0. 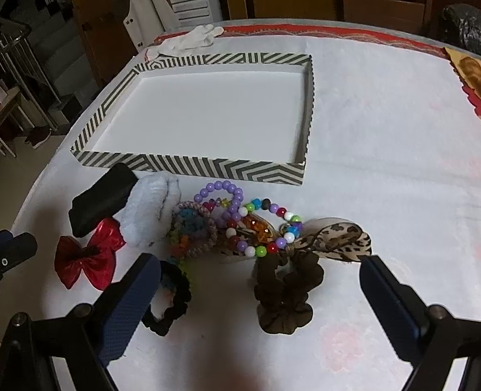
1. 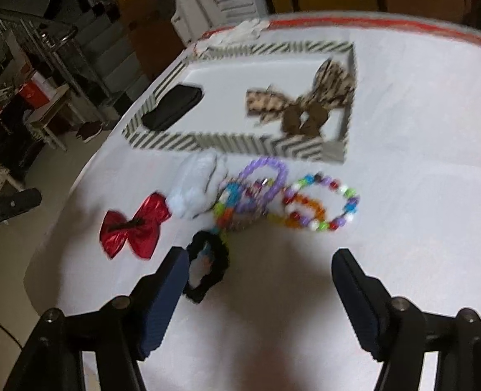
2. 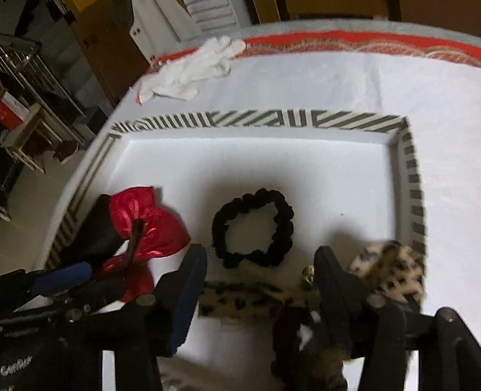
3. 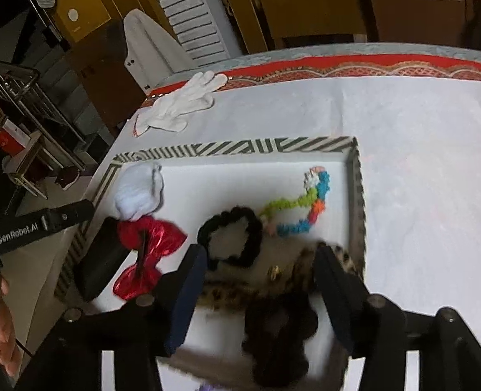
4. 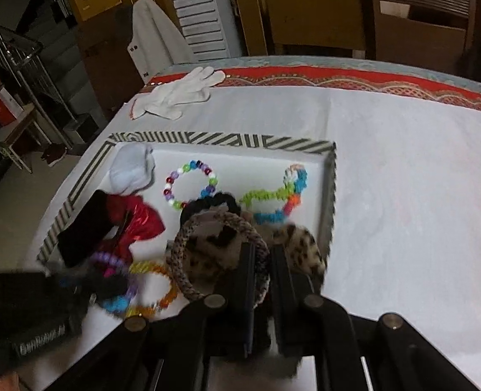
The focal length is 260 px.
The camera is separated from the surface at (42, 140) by 2129 mm.
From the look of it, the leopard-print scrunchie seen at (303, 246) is 176 mm from the camera.
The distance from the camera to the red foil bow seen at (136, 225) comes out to 270 mm.
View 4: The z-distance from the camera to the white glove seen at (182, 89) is 445 mm.
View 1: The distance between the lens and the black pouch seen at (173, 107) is 377 mm.
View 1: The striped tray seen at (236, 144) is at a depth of 291 mm.
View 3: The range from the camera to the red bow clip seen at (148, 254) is 254 mm.
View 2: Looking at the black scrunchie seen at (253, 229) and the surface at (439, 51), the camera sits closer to the black scrunchie seen at (253, 229).
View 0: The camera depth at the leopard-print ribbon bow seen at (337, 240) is 184 mm.
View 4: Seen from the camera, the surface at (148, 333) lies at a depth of 66 mm.
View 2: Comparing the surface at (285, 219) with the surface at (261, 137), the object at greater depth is the surface at (261, 137).
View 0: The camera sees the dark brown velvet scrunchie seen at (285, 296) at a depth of 193 mm.
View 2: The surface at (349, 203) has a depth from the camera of 187 mm.
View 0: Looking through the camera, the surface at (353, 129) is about 300 mm away.
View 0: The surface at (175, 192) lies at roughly 272 mm from the camera.
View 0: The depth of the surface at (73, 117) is 1860 mm.
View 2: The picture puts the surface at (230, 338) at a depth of 166 mm.
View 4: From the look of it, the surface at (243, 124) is 357 mm from the camera.
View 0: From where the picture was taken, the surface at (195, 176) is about 295 mm away.
